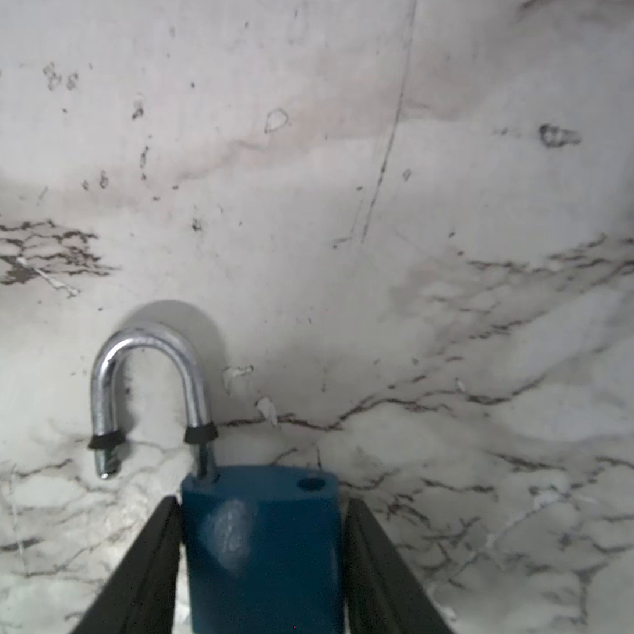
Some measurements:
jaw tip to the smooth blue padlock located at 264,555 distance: 1.0cm
